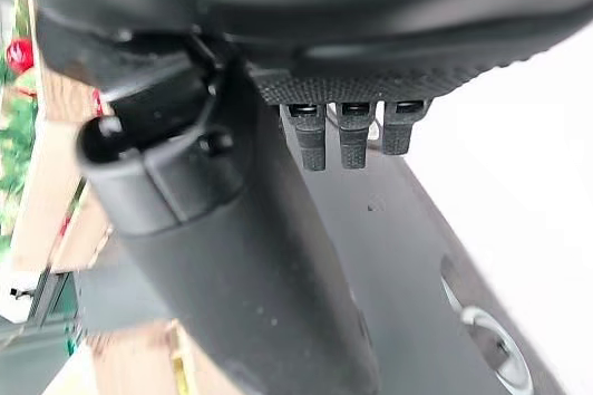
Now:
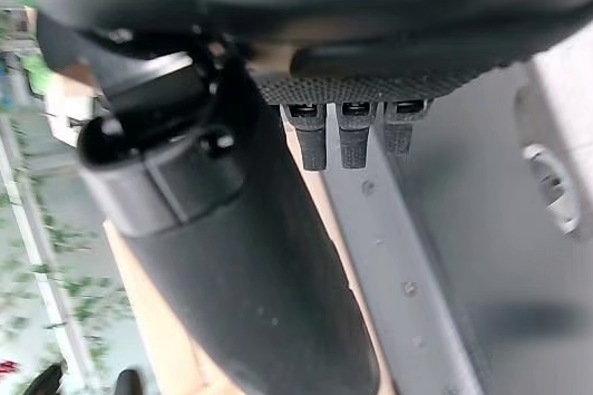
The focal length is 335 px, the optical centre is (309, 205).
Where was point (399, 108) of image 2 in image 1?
on the gripper
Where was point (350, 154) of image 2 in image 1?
on the gripper
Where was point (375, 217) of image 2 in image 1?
hidden
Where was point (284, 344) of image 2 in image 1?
on the gripper
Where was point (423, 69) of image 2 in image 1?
on the gripper
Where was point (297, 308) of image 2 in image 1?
on the gripper
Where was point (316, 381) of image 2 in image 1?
on the gripper
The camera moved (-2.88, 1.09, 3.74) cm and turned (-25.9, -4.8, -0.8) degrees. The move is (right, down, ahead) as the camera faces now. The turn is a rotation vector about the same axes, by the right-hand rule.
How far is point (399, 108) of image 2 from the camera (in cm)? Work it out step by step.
Same point in image 1: it moves with the camera, so can't triangulate
Estimated depth: about 11.1 cm
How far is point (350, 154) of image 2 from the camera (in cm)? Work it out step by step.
Same point in image 1: it moves with the camera, so can't triangulate
Estimated depth: about 15.2 cm
